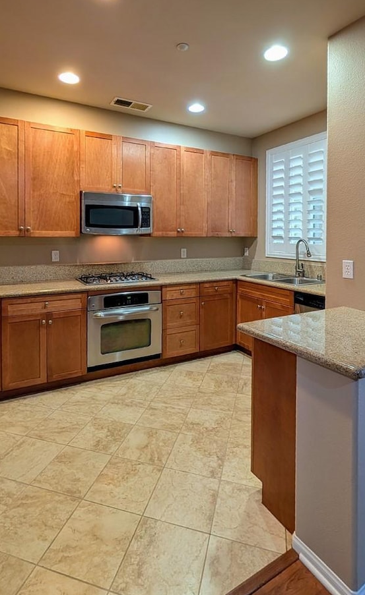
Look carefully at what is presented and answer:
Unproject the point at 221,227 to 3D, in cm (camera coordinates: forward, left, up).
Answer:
(444, -48, 87)

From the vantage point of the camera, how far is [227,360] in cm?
407

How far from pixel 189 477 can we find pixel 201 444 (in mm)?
346

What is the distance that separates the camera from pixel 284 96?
3.34m

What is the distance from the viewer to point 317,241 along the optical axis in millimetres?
3908

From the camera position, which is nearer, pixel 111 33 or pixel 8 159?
pixel 111 33

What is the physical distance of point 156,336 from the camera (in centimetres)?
377

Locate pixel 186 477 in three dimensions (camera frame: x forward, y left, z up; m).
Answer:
(2.08, -0.02, -1.03)

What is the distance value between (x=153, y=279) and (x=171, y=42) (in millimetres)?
2136

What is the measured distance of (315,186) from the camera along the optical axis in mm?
3845

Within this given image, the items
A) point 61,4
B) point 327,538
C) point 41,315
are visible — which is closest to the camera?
point 327,538

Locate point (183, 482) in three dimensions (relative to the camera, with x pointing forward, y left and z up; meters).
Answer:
(2.04, 0.00, -1.03)

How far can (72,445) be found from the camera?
2393 millimetres

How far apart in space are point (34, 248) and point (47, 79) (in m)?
1.53

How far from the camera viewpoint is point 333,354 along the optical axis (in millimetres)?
1319

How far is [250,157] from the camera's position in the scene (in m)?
4.59

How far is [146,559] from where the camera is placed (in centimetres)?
155

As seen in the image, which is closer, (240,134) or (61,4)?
(61,4)

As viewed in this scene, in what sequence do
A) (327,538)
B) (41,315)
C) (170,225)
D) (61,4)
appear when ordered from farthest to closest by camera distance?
(170,225) > (41,315) > (61,4) > (327,538)

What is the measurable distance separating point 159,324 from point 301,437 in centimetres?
242

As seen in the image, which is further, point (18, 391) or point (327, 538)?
point (18, 391)

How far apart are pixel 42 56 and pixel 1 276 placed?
1.93 m

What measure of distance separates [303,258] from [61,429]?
305 cm
